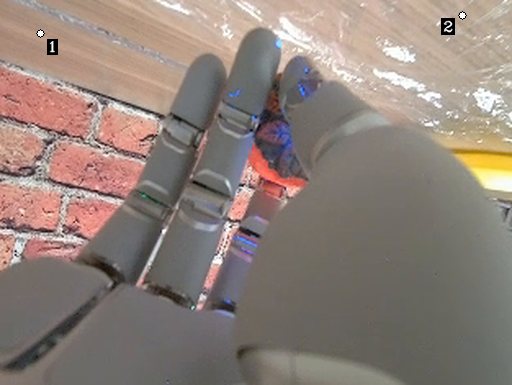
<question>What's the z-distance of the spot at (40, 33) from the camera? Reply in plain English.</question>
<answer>The distance from the camera to the spot at (40, 33) is 0.361 m.</answer>
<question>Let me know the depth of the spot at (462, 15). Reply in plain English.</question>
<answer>Relative to the camera, the spot at (462, 15) sits at a depth of 0.187 m.</answer>
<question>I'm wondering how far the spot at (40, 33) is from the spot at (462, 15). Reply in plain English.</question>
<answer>Going straight from the spot at (462, 15) to the spot at (40, 33) covers 0.359 m.</answer>
